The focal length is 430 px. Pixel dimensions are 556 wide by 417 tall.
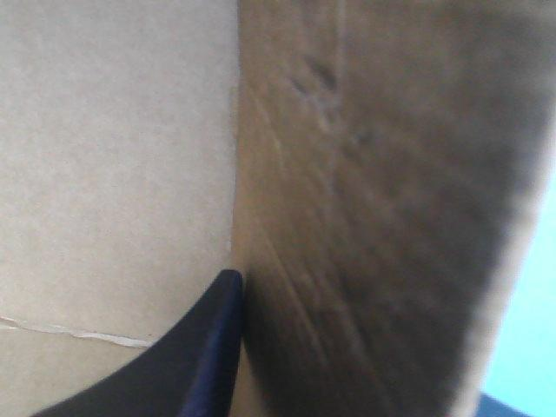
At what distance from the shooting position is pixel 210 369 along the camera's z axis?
7.5 cm

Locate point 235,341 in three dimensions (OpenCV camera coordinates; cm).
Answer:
(-1.0, 3.8, 10.6)

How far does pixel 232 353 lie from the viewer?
101 millimetres

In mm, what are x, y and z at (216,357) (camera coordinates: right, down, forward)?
(-11, 32, 82)

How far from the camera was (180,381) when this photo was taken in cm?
6.8

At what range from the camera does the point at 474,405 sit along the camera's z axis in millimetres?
62

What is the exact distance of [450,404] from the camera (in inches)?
2.47

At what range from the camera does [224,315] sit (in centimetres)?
9.2

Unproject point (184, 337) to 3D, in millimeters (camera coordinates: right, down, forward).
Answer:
(-18, 29, 83)

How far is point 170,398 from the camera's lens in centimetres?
6.2

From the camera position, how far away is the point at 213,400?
7.7 cm

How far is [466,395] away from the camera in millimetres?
65
